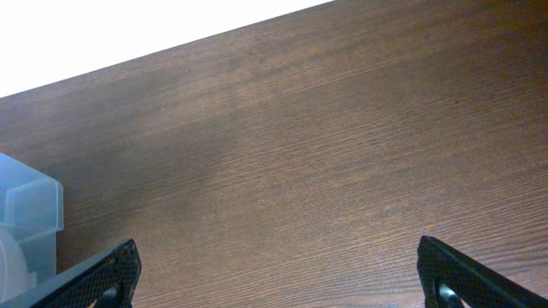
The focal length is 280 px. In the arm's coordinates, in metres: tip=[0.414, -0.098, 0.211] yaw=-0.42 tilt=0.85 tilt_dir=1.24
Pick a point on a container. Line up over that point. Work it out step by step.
Container: pixel (31, 192)
Going straight down, the gripper lands at: (292, 268)
Offset right in the image ≈ -0.340 m
Offset up in the image ≈ 0.089 m
Image right, in the arm's axes = (cos(yaw), sin(yaw)) = (cos(-0.42), sin(-0.42)) = (0.913, -0.408)
Image up, in the arm's axes = (-sin(yaw), cos(yaw)) = (0.408, 0.913)
Move = offset right * image right + offset up * image up = -0.340 * (0.913, -0.408) + 0.089 * (0.408, 0.913) = (-0.274, 0.220) m
Target = tip + move = (0.414, -0.098) + (-0.274, 0.220) = (0.140, 0.122) m
Length of the move = sqrt((-0.274)^2 + 0.220^2) = 0.351 m
Already lined up (within 0.02 m)? 0.351 >= 0.02, so no
